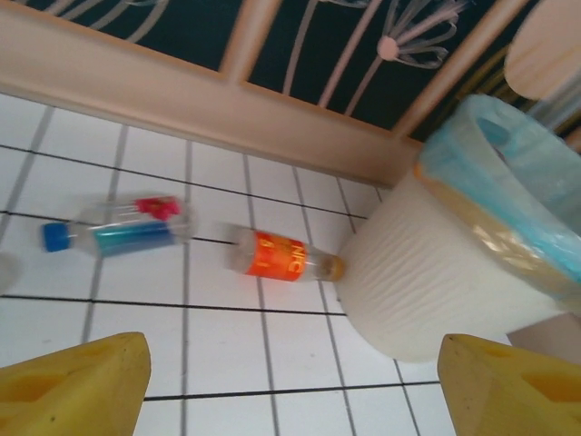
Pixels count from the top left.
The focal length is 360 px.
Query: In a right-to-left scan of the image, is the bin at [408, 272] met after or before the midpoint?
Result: before
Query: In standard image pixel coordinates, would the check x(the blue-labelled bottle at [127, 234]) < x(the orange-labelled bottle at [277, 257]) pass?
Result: yes
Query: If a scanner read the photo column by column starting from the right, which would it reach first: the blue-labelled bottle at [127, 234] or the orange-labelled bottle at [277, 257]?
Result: the orange-labelled bottle
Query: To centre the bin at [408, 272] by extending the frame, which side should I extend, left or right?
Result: right
